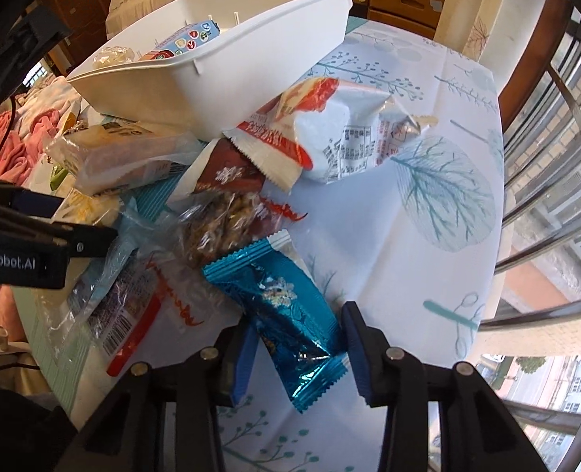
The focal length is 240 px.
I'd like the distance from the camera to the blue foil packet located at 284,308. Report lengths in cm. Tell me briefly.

Depth: 9 cm.

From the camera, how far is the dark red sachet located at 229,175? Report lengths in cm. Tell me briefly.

It's 12 cm away.

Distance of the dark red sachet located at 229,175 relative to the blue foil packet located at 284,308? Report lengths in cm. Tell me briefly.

7 cm

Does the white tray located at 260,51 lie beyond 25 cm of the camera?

no

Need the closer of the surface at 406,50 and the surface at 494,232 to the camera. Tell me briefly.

Closer: the surface at 494,232

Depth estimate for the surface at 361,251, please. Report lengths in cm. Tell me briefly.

It's about 14 cm away.

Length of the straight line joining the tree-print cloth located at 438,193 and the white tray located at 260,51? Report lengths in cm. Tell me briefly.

I'd say 15 cm.

